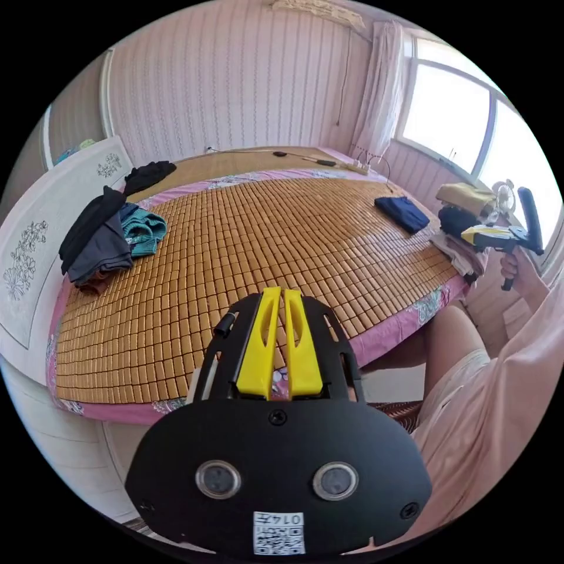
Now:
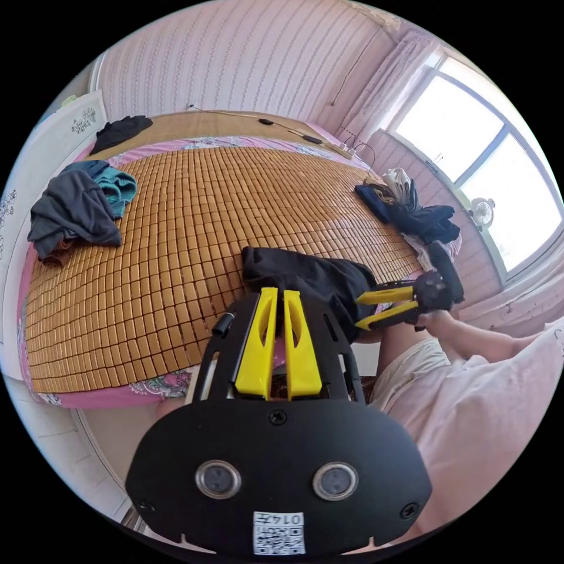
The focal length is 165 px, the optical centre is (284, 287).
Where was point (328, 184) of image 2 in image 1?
[347, 202]
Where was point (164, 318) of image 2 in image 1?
[190, 343]
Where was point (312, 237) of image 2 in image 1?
[335, 257]
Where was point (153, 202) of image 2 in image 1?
[182, 239]
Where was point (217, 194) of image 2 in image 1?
[240, 227]
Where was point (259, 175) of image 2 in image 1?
[279, 205]
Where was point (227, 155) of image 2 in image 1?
[247, 190]
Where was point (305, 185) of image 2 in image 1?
[323, 207]
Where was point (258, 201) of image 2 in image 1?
[279, 229]
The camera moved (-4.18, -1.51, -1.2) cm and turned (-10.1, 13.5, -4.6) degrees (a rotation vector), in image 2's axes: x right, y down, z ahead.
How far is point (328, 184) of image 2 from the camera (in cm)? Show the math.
In image 1: (347, 202)
Lens distortion: too large to triangulate
Estimated depth: about 82.2 cm
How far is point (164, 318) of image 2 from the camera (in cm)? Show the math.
In image 1: (190, 343)
Lens distortion: too large to triangulate
Estimated depth: about 32.4 cm
